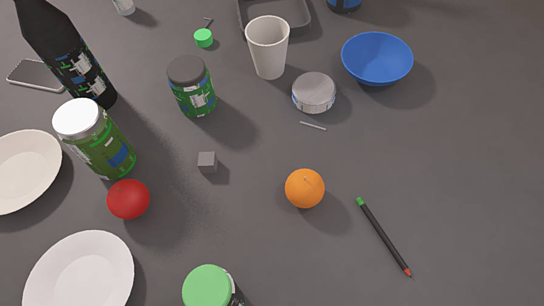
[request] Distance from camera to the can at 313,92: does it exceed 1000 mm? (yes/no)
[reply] no
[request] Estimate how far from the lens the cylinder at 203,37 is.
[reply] ~782 mm
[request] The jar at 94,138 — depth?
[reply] ~528 mm
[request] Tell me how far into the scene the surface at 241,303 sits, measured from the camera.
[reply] ~477 mm
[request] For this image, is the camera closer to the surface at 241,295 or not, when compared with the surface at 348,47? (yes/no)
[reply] yes
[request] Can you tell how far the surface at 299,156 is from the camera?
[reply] ~637 mm
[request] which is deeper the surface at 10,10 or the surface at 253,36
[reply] the surface at 10,10
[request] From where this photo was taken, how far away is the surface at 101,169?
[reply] ~591 mm
